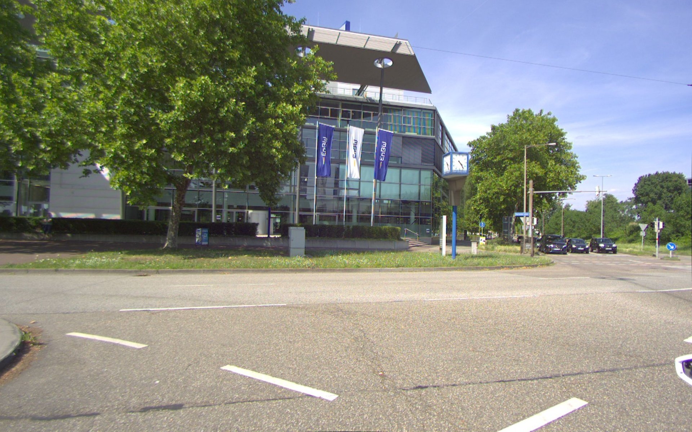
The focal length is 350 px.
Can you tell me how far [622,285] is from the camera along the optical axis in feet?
29.3

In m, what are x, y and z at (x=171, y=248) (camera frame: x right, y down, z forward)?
(-9.10, 1.47, 18.26)

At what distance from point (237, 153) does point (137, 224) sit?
15.0 m

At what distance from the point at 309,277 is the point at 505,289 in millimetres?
5488

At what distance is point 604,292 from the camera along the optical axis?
320 inches

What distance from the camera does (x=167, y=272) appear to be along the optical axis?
11.7 metres

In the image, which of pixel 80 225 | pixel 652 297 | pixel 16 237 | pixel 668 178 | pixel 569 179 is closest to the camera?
pixel 652 297

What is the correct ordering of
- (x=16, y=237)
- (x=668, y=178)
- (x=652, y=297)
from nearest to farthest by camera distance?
(x=652, y=297)
(x=16, y=237)
(x=668, y=178)

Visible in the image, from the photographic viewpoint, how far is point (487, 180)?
3980 cm

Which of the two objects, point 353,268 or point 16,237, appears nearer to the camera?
point 353,268

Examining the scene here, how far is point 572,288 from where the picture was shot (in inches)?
350

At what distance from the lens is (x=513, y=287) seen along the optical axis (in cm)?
901

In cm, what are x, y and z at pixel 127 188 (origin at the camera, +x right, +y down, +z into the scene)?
(-855, -112, 1371)

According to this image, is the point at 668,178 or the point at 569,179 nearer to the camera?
the point at 569,179

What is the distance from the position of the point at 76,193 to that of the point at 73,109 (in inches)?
1018

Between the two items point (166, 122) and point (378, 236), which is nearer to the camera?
point (166, 122)

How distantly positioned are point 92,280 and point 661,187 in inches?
3745

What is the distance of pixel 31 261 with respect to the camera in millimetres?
11654

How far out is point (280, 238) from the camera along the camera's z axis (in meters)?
27.5

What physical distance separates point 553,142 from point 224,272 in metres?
39.7

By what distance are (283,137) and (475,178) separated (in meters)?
31.5

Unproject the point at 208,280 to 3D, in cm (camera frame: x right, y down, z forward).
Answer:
(-396, 167, 1001)

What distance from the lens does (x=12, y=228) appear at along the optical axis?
938 inches
